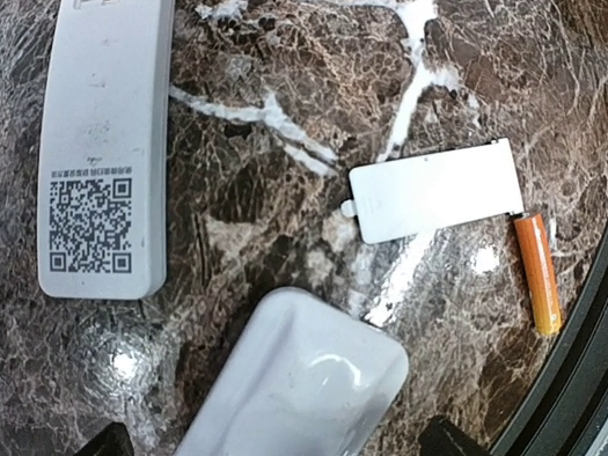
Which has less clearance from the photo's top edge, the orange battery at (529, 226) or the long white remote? the long white remote
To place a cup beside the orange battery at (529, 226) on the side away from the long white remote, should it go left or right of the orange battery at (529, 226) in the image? right
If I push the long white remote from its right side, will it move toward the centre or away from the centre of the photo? away from the centre
